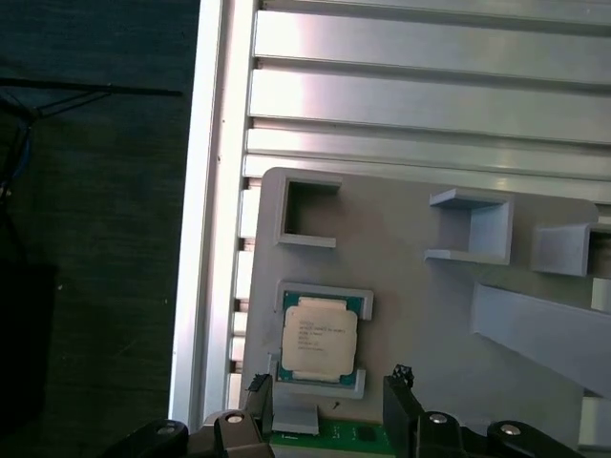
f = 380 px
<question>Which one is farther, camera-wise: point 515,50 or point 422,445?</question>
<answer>point 515,50</answer>
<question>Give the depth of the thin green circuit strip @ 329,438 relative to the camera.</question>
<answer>21.8 centimeters</answer>
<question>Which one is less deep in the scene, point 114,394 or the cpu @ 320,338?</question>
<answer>the cpu @ 320,338</answer>
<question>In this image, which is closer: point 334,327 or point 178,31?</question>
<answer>point 334,327</answer>
